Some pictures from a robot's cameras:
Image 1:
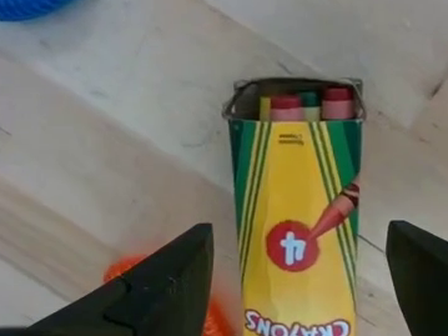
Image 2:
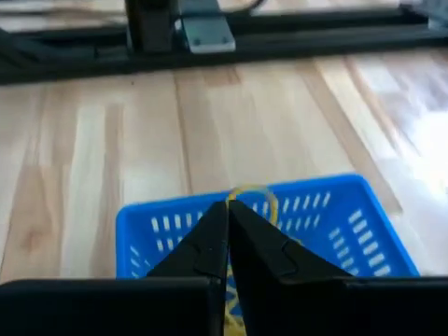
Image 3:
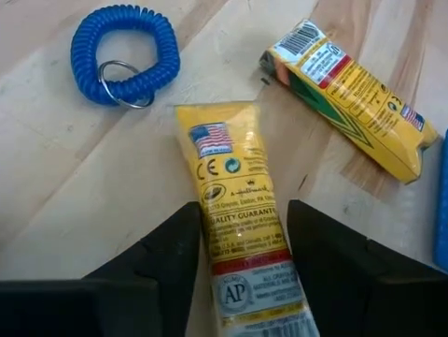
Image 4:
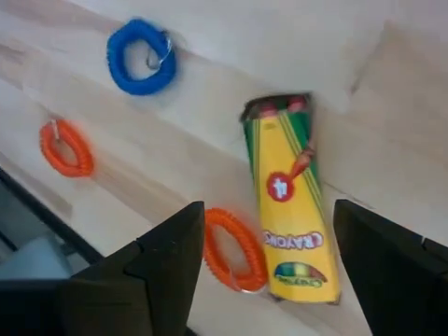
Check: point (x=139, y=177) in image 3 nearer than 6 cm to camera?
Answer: No
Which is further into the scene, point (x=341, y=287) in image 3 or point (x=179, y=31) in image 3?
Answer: Point (x=179, y=31) in image 3
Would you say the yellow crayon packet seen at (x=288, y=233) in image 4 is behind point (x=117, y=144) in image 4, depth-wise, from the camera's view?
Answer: No
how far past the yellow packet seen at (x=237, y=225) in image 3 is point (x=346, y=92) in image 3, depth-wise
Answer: 5 cm
